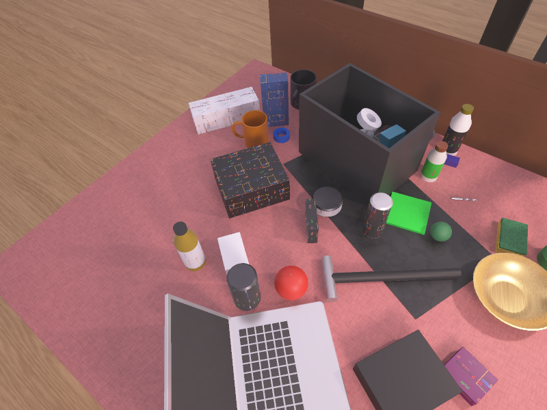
Q1. Could you work out the distance between the ball @ (441, 231) and the bottle @ (434, 162)? Give it in cm. Tell me briefly.
A1. I'd say 20.4 cm.

Q2. Compared with the mug @ (300, 79), is the bottle @ (434, 162) closer to the camera? Answer yes or no.
A2. Yes

Q3. Distance from camera to the spot at pixel (207, 339): does it exceed 120 cm? Answer yes or no.
A3. No

Q4. Can you estimate how far the spot at pixel (254, 84) is from the mug @ (300, 79)? Give it in cm. Tell me briefly.
A4. Approximately 19.5 cm.

Q5. What's the camera depth reading for the spot at pixel (37, 165)? Give it in cm. Tell me briefly.
A5. 222.9 cm, roughly.

Q6. farther from camera: the spot at pixel (254, 84) or the ball @ (441, 231)? Tell me briefly.
A6. Probably the spot at pixel (254, 84).

Q7. Estimate the real-world distance between the spot at pixel (410, 102) and the spot at pixel (331, 350). Give it in cm. Tell me briefly.
A7. About 64.8 cm.

Q8. What depth does the camera see the spot at pixel (410, 102) at? Give it in cm. Tell me briefly.
A8. I'd estimate 97.8 cm.

